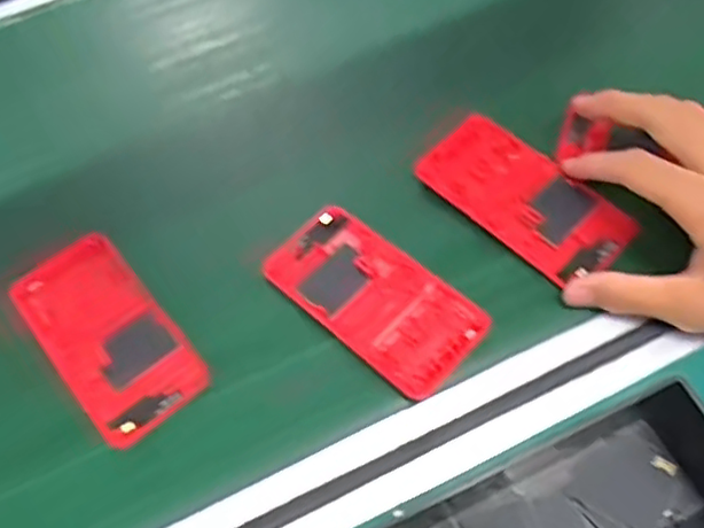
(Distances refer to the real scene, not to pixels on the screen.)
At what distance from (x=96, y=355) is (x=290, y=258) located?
0.387 ft

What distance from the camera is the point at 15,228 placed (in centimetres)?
57.1

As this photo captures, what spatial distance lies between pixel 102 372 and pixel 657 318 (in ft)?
0.963

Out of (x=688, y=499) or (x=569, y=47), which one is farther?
(x=569, y=47)

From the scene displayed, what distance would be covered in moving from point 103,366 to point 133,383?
0.020 metres

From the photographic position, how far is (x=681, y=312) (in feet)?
1.194

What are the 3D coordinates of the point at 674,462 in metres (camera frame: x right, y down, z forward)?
(0.151, 0.092, 0.333)

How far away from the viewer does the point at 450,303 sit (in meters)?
0.386

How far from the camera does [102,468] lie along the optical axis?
359mm

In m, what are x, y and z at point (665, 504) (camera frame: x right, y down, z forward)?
(0.142, 0.109, 0.324)

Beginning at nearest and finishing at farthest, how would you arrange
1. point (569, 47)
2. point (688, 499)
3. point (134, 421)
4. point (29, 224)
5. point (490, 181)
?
point (688, 499), point (134, 421), point (490, 181), point (29, 224), point (569, 47)

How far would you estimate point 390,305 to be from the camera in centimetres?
39.2

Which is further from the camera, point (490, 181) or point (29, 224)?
point (29, 224)

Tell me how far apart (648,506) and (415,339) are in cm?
13.6

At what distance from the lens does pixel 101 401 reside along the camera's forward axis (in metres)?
0.375

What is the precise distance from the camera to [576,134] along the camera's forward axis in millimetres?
445

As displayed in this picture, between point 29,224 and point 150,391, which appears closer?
point 150,391

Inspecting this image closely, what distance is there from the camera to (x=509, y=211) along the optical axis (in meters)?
0.416

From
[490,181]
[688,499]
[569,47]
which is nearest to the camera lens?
[688,499]

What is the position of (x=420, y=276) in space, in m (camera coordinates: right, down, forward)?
(0.038, 0.007, 0.395)

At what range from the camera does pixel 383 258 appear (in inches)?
15.81

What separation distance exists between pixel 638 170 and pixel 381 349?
164mm

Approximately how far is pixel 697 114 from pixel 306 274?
234 mm
